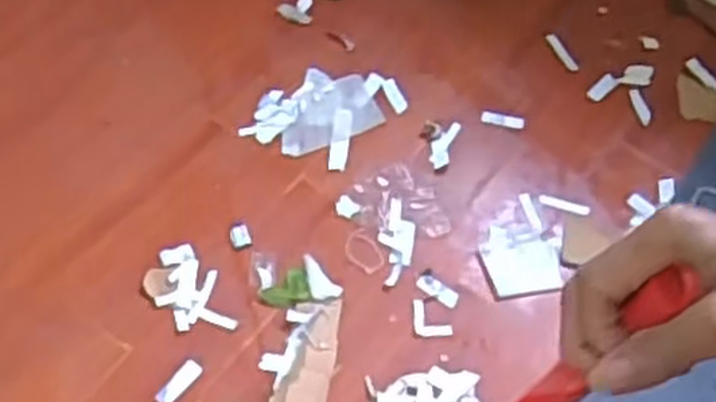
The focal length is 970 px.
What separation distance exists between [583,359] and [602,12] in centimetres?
156.0

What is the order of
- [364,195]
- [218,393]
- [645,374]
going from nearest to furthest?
[645,374], [218,393], [364,195]

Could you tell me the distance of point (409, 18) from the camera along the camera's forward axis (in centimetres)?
186.0

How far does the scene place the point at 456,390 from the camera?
4.790 feet

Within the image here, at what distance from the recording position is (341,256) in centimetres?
156.5

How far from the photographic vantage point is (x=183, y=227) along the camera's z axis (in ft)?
5.26

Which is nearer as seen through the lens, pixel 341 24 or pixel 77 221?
pixel 77 221

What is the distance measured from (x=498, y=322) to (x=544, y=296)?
92 millimetres

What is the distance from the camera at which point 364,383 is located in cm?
146.0

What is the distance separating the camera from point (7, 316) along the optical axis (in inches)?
59.05

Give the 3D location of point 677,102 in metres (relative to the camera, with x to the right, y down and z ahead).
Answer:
(0.584, -0.179, 1.766)

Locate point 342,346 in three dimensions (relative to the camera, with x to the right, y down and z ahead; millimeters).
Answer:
(-23, 222, 1493)

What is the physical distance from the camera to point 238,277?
5.119ft

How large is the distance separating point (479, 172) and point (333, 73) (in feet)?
1.08

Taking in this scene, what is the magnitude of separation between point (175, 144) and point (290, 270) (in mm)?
310

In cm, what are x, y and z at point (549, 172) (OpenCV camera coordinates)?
(33.5, -4.9, 169.4)

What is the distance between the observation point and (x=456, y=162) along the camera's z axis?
169.3 centimetres

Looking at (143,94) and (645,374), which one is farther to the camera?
(143,94)

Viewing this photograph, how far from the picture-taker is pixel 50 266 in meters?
1.54

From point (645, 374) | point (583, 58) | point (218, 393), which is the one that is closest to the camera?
point (645, 374)

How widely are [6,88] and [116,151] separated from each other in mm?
266

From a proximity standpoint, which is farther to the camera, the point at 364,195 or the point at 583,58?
the point at 583,58

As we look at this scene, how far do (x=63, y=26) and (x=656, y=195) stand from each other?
1.12 metres
